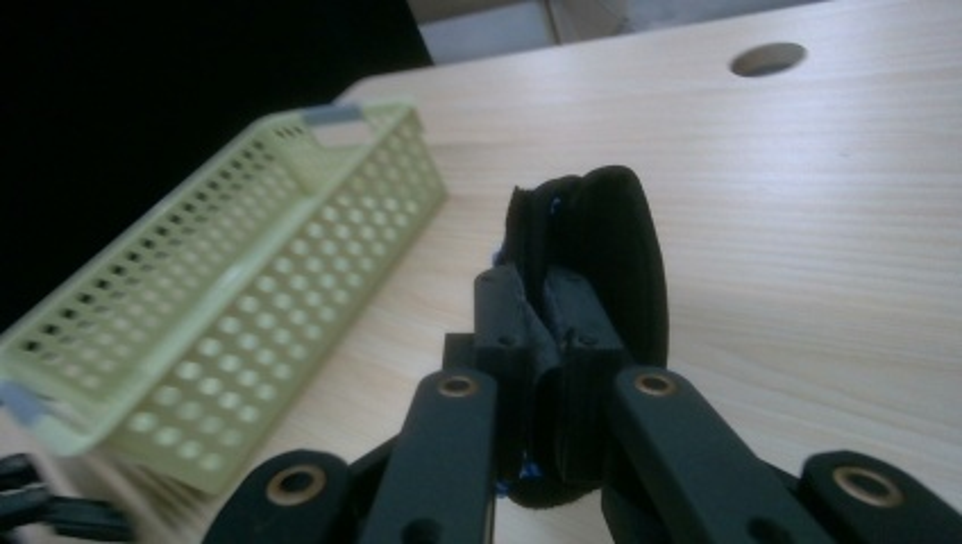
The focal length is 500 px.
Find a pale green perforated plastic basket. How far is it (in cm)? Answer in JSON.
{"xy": [205, 379], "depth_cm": 25.8}
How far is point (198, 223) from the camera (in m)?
0.436
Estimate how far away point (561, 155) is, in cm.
38.2
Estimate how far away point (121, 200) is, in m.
0.902
